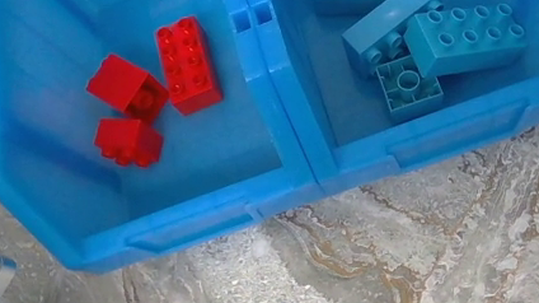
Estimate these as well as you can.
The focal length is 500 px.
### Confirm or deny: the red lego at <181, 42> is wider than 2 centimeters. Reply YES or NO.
YES

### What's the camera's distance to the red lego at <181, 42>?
about 34.9 centimeters

